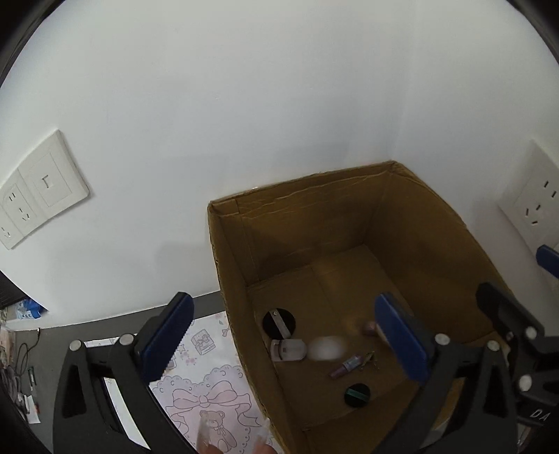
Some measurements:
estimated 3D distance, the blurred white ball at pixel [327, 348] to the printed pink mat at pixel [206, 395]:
22 cm
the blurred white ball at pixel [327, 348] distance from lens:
30 cm
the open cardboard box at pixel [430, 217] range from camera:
25 cm
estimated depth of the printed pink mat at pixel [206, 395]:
26 cm
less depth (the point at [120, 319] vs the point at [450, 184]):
the point at [450, 184]
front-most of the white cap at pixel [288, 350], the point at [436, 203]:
the point at [436, 203]
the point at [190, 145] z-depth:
18 cm
